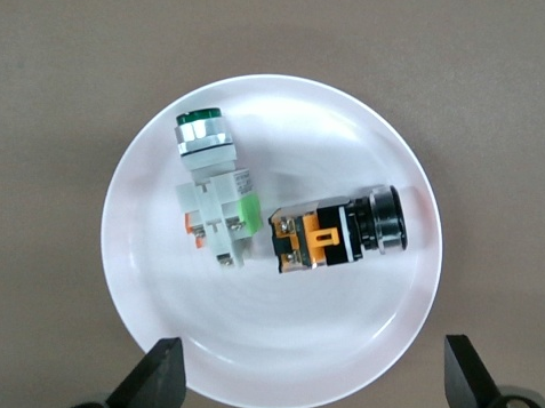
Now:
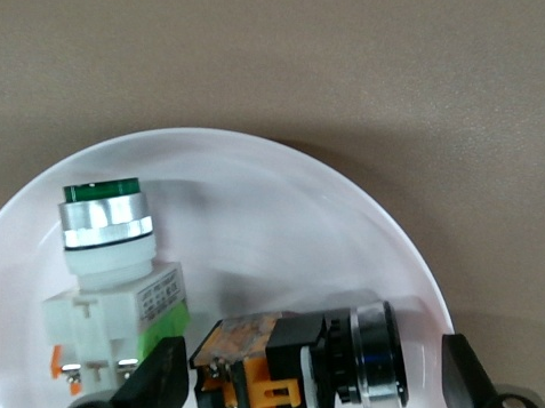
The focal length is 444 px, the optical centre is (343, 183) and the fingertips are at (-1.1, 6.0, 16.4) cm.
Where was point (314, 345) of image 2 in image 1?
[347, 206]
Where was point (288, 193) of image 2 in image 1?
[323, 119]
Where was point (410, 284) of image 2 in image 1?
[408, 178]
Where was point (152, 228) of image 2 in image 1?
[232, 140]
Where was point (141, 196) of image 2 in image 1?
[223, 118]
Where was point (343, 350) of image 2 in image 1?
[365, 211]
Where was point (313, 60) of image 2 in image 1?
[338, 31]
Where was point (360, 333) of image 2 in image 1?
[375, 202]
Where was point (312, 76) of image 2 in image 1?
[337, 42]
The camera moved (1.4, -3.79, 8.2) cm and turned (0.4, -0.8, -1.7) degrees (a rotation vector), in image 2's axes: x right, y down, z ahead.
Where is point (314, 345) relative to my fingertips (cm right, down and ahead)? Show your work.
Match in image 1: (347, 206)
Lens distortion: small
Without the rotation = (347, 206) rotated by (-0.4, 0.8, 1.7) degrees = (352, 209)
Shift in y = 209 - 345 = -136 px
Pixels from centre = 209 - 183 = 26 px
Depth = (focal length · move down - pixels from centre · move ahead) / shift = (444 · (-3.79) - 26 · 8.2) / (-136) = (-1682.76 - 213.2) / (-136) = -1895.96 / (-136) = 13.9 cm
Right of the camera = (x - centre x) · depth / focal length = (314 - 343) · 13.9 / 444 = -0.9 cm
Down from the camera = (y - centre y) · depth / focal length = (345 - 183) · 13.9 / 444 = 5.1 cm
Offset = (right, down, depth) - fingertips = (-0.9, 5.1, 13.9) - (-1.1, 6.0, 16.4) = (0.2, -0.9, -2.5) cm
Between the fingers? maybe
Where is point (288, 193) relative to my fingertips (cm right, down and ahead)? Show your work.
Match in image 1: (323, 119)
Lens distortion: small
Without the rotation = (323, 119) rotated by (-0.4, 0.8, 1.7) degrees = (331, 122)
Shift in y = 122 - 193 = -71 px
Pixels from centre = 122 - 183 = -61 px
Depth = (focal length · move down - pixels from centre · move ahead) / shift = (444 · (-3.79) - (-61) · 8.2) / (-71) = (-1682.76 - (-500.2)) / (-71) = -1182.56 / (-71) = 16.7 cm
Right of the camera = (x - centre x) · depth / focal length = (288 - 343) · 16.7 / 444 = -2.1 cm
Down from the camera = (y - centre y) · depth / focal length = (193 - 183) · 16.7 / 444 = 0.4 cm
Offset = (right, down, depth) - fingertips = (-2.1, 0.4, 16.7) - (-1.1, 6.0, 16.4) = (-1.0, -5.6, 0.3) cm
Between the fingers? no
